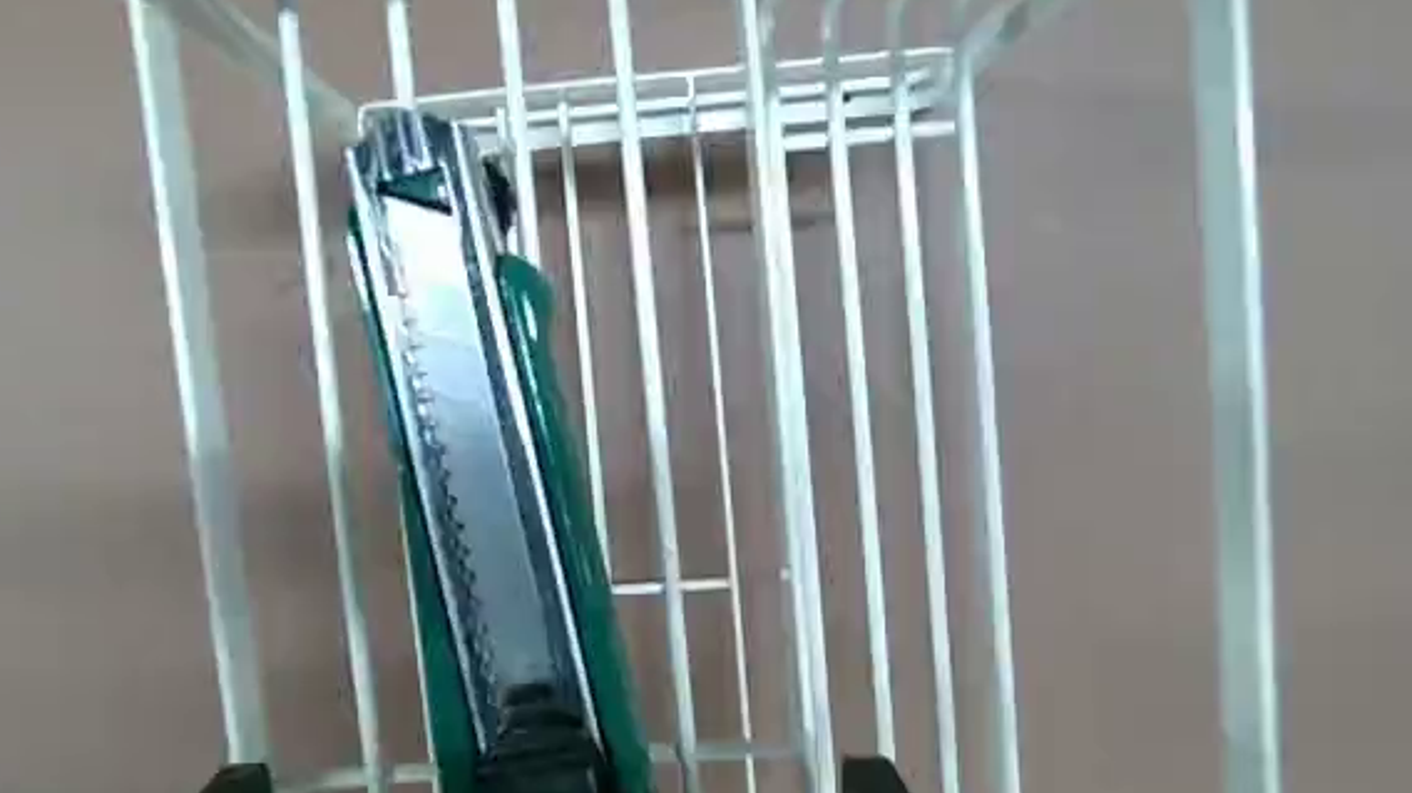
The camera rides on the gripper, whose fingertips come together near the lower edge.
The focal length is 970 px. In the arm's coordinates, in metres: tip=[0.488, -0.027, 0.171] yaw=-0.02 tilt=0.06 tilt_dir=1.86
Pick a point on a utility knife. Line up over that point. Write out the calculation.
Utility knife: pixel (481, 625)
Going straight down, the gripper lands at: (566, 766)
Gap right in the image: about -0.014 m
Gap up in the image: about 0.023 m
Image right, in the arm's axes = (cos(yaw), sin(yaw)) = (cos(-0.02), sin(-0.02)) = (1.000, -0.020)
Image up, in the arm's axes = (-sin(yaw), cos(yaw)) = (0.020, 1.000)
Move = gap right * image right + gap up * image up = -0.014 * (1.000, -0.020) + 0.023 * (0.020, 1.000) = (-0.014, 0.023) m
Goal = tip + move = (0.488, -0.027) + (-0.014, 0.023) = (0.474, -0.004) m
Length of the move = sqrt((-0.014)^2 + 0.023^2) = 0.027 m
Already lined up (within 0.02 m)? 0.027 >= 0.02, so no
